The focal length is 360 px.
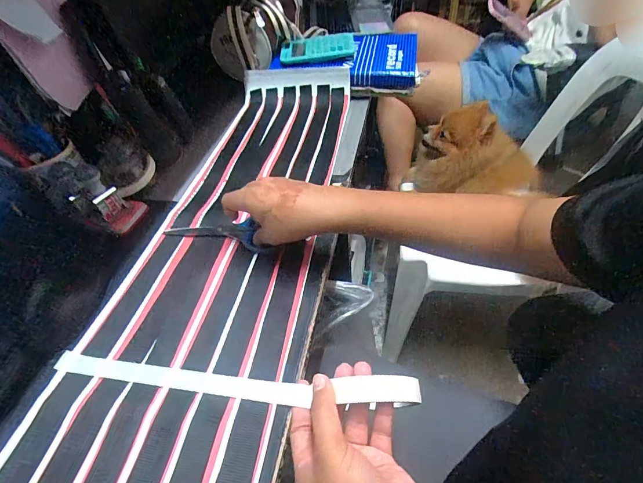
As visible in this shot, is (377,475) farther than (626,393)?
No

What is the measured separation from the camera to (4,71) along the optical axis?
1.335 feet

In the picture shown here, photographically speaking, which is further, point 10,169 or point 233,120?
point 233,120

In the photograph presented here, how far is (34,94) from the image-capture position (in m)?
0.434

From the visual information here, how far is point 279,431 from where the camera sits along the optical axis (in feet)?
0.968

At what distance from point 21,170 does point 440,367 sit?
82.6cm

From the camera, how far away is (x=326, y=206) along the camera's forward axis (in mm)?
357

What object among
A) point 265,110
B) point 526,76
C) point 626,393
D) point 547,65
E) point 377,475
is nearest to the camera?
point 377,475

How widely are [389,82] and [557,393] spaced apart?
0.556 m

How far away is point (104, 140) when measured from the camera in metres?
0.493

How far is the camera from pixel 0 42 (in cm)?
39.6

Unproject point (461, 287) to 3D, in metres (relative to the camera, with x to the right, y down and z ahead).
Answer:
(0.287, 0.094, 0.730)

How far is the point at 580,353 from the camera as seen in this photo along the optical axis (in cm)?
31.8

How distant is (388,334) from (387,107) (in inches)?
27.00

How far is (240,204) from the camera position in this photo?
382mm

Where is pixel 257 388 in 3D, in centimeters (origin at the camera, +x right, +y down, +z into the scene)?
(-5.7, 12.9, 31.4)

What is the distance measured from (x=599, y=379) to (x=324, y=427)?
0.795ft

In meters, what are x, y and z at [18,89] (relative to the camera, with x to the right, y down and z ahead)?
(-0.357, -0.179, 0.422)

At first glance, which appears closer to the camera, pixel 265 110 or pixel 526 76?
pixel 265 110

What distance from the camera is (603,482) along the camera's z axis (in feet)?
0.923

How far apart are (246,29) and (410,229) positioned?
557 mm

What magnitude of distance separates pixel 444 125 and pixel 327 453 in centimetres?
71.8

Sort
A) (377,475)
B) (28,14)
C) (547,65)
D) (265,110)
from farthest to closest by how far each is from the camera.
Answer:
(547,65), (265,110), (28,14), (377,475)
